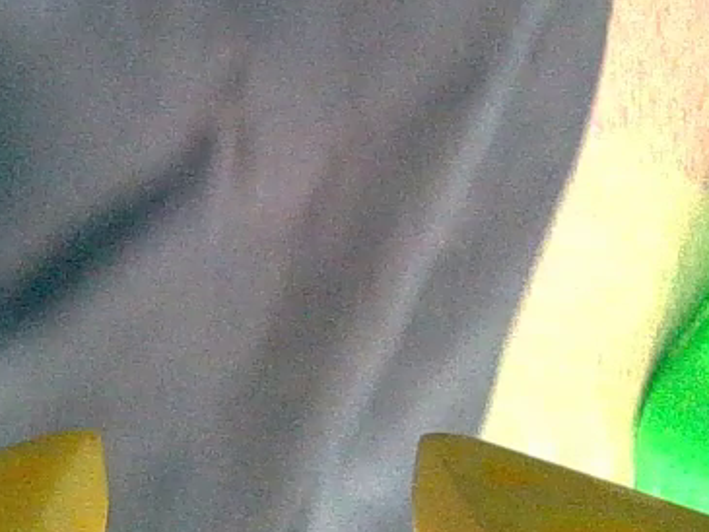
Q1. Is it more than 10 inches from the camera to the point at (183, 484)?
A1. no

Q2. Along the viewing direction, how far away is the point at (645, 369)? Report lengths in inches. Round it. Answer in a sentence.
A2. From the viewpoint of this photo, the point at (645, 369) is 15 inches away.

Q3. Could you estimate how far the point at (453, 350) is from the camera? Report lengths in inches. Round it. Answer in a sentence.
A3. The z-distance from the camera to the point at (453, 350) is 10 inches.

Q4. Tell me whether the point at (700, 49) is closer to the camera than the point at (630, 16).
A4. no

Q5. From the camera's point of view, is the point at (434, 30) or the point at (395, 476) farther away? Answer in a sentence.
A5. Depth comparison of the point at (395, 476) and the point at (434, 30): the farther is the point at (395, 476).

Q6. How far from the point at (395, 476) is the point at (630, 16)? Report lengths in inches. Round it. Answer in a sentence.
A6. The distance from the point at (630, 16) to the point at (395, 476) is 7 inches.

